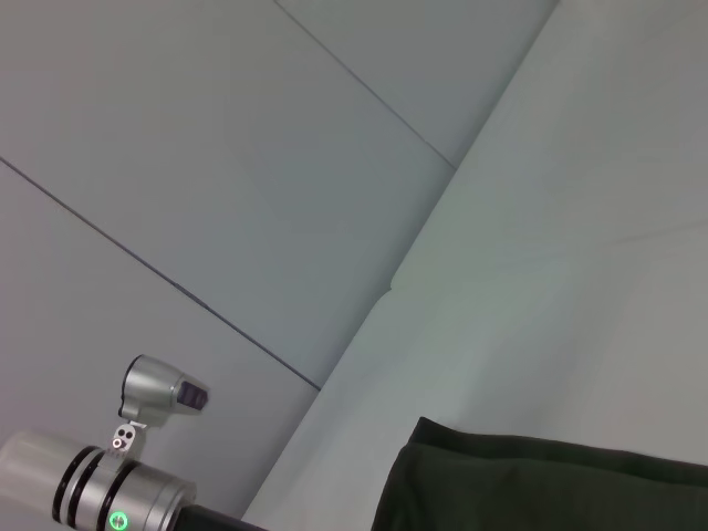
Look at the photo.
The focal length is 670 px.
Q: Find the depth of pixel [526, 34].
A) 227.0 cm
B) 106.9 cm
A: B
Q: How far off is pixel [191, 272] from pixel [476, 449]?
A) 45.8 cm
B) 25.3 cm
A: A
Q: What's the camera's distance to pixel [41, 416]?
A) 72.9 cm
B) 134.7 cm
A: A
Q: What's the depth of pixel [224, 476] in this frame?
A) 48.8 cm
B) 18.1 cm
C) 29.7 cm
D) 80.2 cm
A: D
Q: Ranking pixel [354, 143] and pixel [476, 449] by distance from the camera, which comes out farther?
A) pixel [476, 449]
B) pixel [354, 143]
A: B
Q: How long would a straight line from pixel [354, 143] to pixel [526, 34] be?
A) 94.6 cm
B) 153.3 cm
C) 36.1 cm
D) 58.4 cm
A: C
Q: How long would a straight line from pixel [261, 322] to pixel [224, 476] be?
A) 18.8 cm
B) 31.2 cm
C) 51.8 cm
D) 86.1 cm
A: A
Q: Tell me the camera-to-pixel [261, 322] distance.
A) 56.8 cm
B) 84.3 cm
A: B
